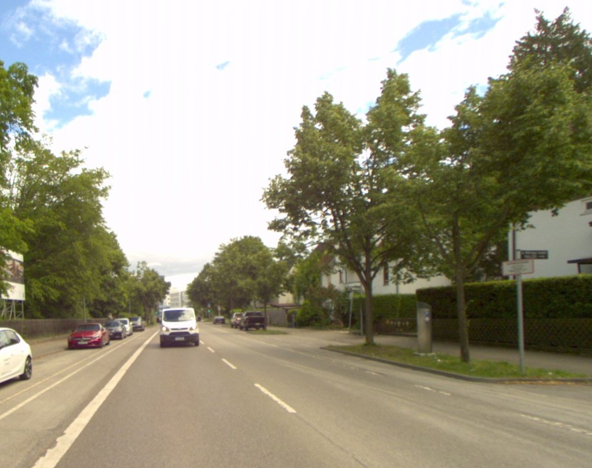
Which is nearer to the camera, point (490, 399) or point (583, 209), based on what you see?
point (490, 399)

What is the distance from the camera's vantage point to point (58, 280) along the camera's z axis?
2818 cm

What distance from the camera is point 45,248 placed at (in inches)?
1203

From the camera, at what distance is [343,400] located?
28.4 ft

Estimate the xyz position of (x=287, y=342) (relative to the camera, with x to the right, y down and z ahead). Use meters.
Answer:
(-0.60, 5.84, 25.14)

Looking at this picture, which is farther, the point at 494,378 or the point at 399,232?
the point at 399,232

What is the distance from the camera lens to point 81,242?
98.3 ft

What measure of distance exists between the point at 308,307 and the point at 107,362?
92.1ft

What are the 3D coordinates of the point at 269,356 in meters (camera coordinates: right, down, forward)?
(-1.04, 4.49, 16.91)

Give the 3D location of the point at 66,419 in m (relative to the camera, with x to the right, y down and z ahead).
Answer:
(-3.74, 3.00, 6.52)

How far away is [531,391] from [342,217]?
9001mm

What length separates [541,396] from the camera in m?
9.85

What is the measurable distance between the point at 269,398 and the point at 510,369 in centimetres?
744

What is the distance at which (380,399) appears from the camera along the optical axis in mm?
8960

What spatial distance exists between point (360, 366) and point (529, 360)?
15.3ft

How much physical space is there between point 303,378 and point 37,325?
20.3 meters

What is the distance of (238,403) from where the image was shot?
8.07 metres

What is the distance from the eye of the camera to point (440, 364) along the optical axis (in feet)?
47.4

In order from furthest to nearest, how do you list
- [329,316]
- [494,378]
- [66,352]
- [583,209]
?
[329,316], [583,209], [66,352], [494,378]

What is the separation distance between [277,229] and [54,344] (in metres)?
16.3

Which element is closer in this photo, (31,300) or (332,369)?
(332,369)

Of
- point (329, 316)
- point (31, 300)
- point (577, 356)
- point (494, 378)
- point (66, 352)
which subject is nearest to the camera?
point (494, 378)

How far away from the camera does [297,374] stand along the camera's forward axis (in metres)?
12.2
